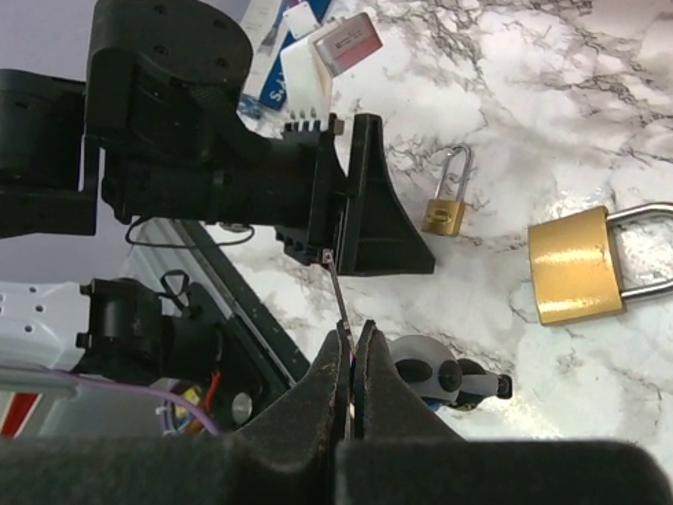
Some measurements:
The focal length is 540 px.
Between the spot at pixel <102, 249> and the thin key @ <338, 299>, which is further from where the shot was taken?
spot at pixel <102, 249>
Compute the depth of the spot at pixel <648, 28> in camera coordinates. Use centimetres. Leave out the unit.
33.8
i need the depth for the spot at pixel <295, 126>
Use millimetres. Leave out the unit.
369
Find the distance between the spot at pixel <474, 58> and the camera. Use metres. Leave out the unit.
0.437
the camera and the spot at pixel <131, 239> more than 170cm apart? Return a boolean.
false
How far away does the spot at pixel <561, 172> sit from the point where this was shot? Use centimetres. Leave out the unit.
35.6
